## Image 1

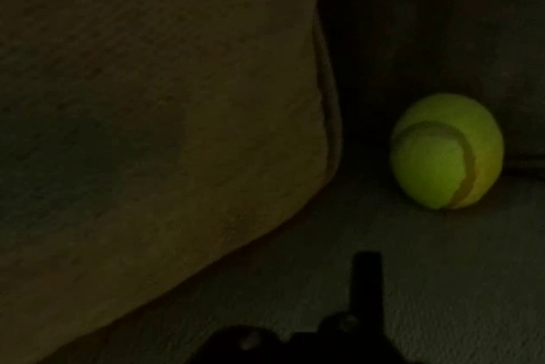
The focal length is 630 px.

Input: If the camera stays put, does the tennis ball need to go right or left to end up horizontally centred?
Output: left
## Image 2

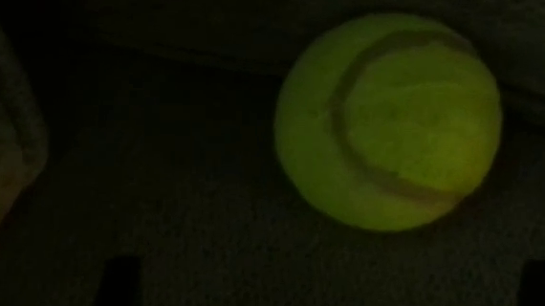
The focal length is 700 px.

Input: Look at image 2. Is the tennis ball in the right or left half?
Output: right
